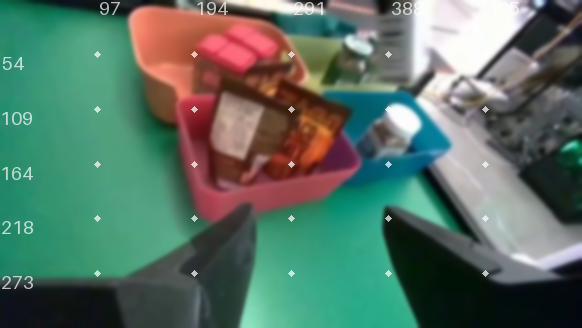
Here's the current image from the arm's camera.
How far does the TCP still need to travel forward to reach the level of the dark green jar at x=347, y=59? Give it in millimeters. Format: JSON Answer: {"result_mm": 373}
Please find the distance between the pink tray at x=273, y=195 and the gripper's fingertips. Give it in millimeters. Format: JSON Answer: {"result_mm": 194}
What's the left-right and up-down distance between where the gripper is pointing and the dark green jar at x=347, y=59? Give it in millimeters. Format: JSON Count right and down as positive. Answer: {"right_mm": 66, "down_mm": -50}
